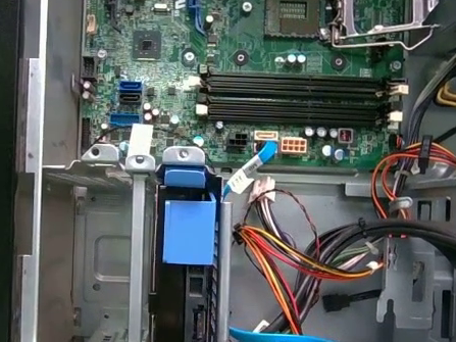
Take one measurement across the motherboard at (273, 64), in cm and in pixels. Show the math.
Real size ~ 24.4 cm
Edges: (82, 64), (402, 64)
Apparent size = 402 - 82 = 320 px
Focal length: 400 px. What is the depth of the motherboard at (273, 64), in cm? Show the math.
Distance = focal length * real size / apparent size = 400 * 24.4 / 320 = 30.5 cm
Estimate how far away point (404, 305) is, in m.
0.266
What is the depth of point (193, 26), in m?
0.308
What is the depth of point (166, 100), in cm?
30.8
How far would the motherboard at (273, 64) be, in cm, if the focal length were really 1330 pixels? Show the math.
Distance = focal length * real size / apparent size = 1330 * 24.4 / 320 = 101.4 cm
